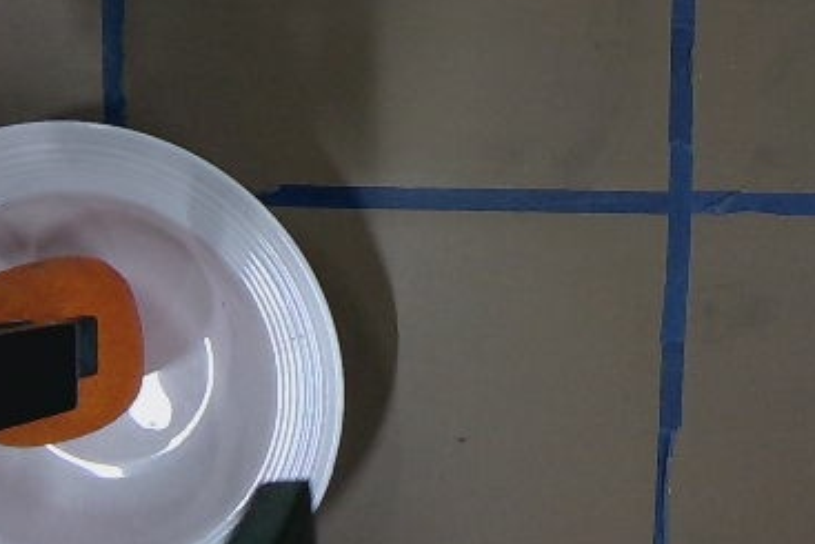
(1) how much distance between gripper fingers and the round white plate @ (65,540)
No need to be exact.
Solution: 15 inches
